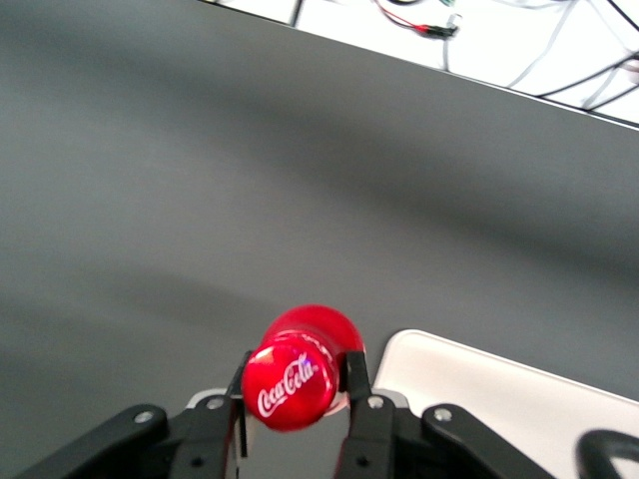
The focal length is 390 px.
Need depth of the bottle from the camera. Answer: 11.5 cm
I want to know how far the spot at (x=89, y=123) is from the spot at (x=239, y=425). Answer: 56.3 cm
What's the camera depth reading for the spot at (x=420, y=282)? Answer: 52.3 cm
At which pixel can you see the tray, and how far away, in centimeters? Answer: (x=498, y=400), 51.7 cm
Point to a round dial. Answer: no round dial in view
